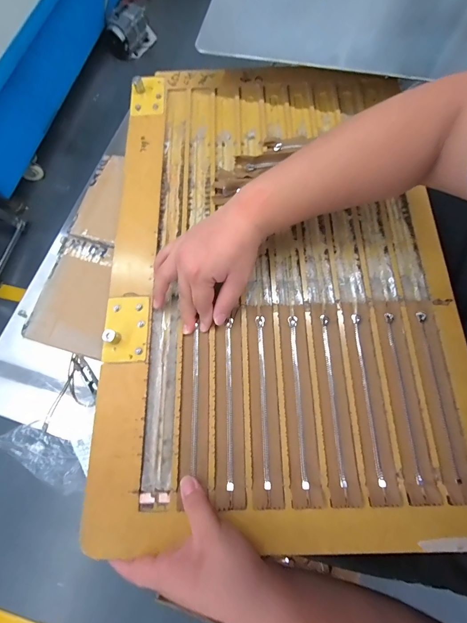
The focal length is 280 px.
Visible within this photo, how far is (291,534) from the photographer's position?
29.4 cm

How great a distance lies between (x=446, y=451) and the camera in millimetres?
312

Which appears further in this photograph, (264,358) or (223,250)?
(264,358)

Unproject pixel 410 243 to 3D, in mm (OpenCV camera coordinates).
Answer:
(246, -95, 384)

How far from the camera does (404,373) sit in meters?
0.339

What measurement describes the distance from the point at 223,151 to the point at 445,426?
484 millimetres

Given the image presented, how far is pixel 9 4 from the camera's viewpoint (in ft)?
3.522

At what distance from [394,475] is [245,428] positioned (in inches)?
6.65

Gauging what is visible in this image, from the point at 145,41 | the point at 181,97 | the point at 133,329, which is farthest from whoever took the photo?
the point at 145,41

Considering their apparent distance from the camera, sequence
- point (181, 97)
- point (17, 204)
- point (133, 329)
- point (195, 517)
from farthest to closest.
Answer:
1. point (17, 204)
2. point (181, 97)
3. point (133, 329)
4. point (195, 517)

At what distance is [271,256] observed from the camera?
39.0 cm

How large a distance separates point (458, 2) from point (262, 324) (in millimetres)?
609

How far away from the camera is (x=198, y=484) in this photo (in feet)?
1.027

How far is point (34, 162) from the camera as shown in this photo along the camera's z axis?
1.370m

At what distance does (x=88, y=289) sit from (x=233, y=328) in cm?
21.3

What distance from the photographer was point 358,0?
1.453ft

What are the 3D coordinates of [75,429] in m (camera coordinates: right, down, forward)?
(-0.287, 0.215, 0.536)

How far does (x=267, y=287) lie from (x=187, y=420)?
0.634 ft

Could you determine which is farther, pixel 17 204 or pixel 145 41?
pixel 145 41

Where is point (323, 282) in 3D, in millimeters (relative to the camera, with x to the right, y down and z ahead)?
(122, -39, 378)

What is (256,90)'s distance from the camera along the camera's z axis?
47.3cm

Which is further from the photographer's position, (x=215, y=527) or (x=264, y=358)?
(x=264, y=358)
